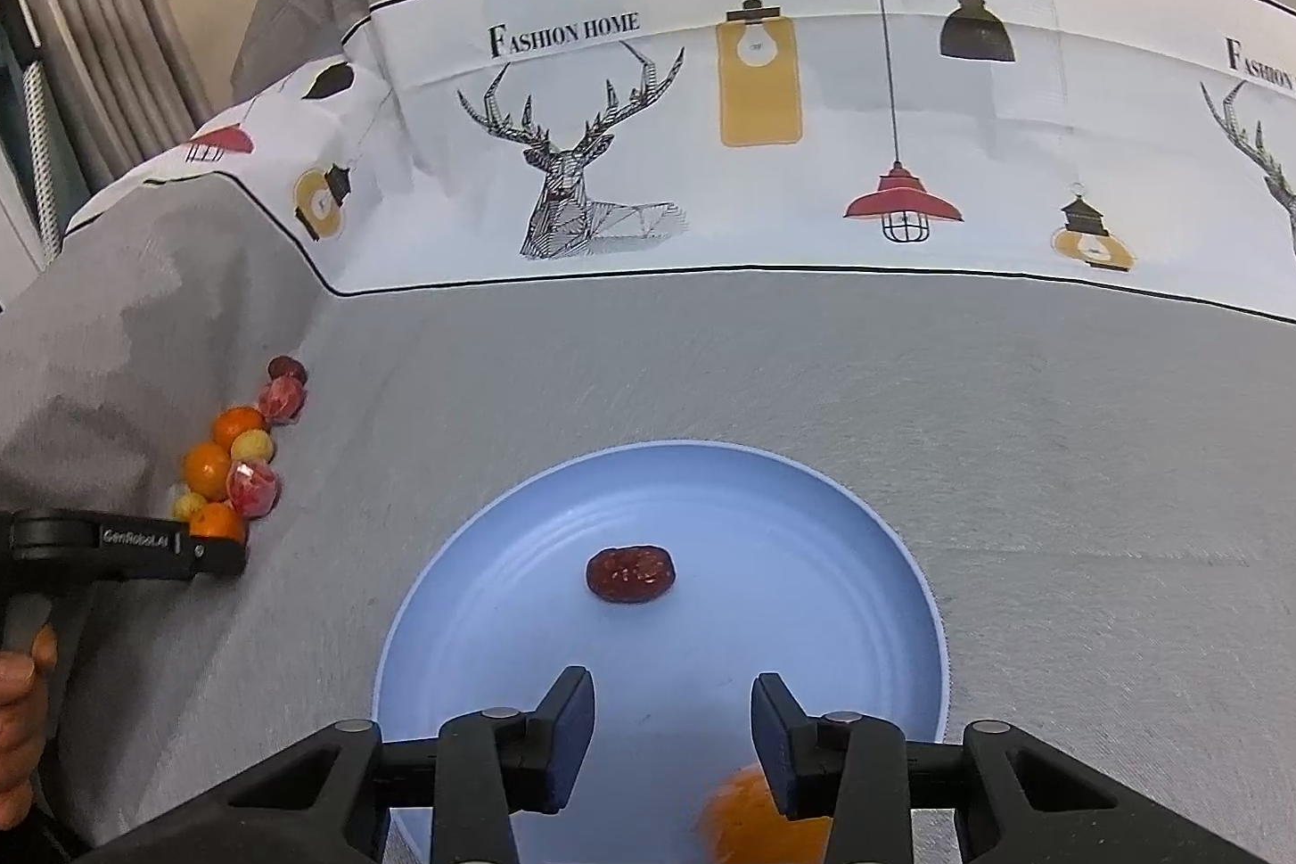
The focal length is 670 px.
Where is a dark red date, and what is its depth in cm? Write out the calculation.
Pixel: (636, 573)
Edge pixels: (586, 574), (675, 574)
Apparent size = 675 - 586 = 89 px
True size ≈ 3.4 cm
Depth = focal length * true size / apparent size = 670 * 3.4 / 89 = 25.6 cm
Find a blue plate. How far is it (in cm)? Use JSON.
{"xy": [795, 581], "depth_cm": 25.1}
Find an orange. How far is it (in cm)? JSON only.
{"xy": [206, 465], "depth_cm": 33.5}
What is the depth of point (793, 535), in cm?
25.9
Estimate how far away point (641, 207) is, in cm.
44.8
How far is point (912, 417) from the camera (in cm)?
29.9
